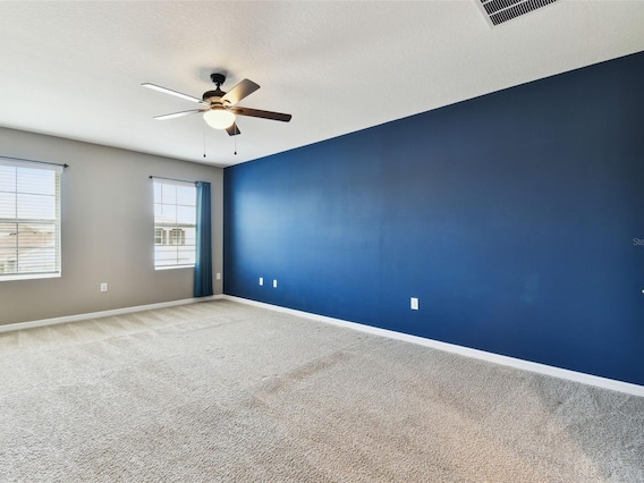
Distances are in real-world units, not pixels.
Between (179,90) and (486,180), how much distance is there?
119 inches

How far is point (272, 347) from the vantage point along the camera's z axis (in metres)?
3.50

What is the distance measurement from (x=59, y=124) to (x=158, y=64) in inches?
89.9

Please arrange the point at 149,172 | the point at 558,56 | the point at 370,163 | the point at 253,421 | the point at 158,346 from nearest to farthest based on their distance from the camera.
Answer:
1. the point at 253,421
2. the point at 558,56
3. the point at 158,346
4. the point at 370,163
5. the point at 149,172

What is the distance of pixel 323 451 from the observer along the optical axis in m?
1.82

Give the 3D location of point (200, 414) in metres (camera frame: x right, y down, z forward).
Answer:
(-0.82, 1.16, 2.16)

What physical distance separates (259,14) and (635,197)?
2.99 metres

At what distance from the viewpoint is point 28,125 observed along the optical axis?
151 inches

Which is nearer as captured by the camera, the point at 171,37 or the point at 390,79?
the point at 171,37

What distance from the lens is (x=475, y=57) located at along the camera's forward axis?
255cm

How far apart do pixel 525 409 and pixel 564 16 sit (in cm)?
258

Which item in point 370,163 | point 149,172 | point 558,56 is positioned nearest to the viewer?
point 558,56

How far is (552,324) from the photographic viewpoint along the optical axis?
2888 millimetres

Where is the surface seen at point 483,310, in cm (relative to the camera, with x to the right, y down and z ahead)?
(157, 67, 326)

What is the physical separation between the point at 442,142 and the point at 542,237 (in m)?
1.35

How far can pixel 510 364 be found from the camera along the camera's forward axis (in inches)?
121

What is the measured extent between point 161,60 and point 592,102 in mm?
3425

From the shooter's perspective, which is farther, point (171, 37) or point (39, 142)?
point (39, 142)

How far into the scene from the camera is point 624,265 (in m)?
2.59

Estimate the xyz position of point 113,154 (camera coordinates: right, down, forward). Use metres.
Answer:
(-3.13, -1.31, 4.82)

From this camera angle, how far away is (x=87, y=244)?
4.58 m

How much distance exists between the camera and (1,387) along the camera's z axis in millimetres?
2487

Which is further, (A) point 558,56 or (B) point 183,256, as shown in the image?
(B) point 183,256
